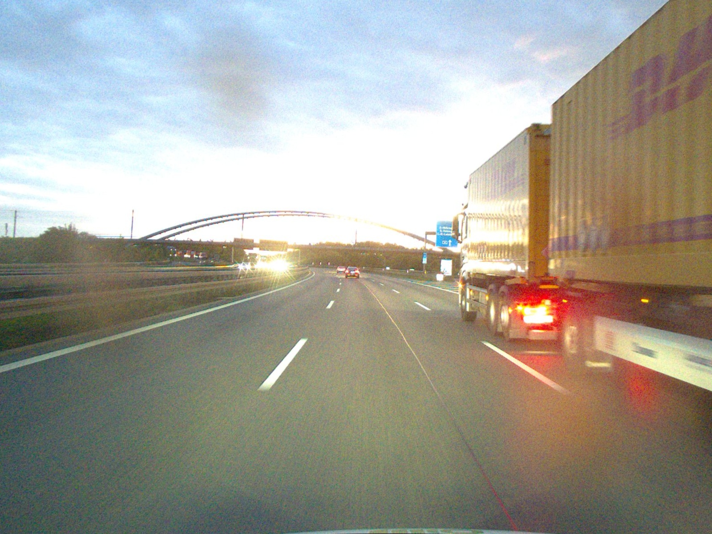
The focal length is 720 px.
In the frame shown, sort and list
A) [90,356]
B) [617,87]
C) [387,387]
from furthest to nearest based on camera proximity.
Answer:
[90,356] > [387,387] > [617,87]

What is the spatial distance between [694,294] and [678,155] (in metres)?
1.70

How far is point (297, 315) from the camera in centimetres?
2256

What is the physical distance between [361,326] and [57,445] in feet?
41.8

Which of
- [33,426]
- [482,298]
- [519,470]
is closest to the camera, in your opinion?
[519,470]

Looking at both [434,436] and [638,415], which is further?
[638,415]

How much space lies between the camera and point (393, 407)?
7.88m

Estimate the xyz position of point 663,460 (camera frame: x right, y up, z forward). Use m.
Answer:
(2.47, -1.48, 5.68)

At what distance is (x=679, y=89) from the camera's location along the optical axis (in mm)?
6547

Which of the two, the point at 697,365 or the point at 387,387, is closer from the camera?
the point at 697,365

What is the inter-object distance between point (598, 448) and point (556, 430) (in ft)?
2.39

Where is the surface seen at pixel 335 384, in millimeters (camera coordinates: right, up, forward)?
(-259, -1465, 9423)

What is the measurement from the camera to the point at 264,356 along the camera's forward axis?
12.5 meters

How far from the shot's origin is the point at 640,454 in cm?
588

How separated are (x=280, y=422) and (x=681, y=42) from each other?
512 cm

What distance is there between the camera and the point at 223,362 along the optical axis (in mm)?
11458

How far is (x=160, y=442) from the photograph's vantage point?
6289 millimetres

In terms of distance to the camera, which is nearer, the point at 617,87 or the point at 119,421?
the point at 119,421

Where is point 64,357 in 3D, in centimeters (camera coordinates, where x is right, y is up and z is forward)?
(-472, -139, 1188)

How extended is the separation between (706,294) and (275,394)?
4986 millimetres

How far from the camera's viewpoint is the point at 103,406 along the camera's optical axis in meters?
7.90

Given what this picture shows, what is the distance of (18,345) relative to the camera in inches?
500

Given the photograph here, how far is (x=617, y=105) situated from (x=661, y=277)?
2318 millimetres
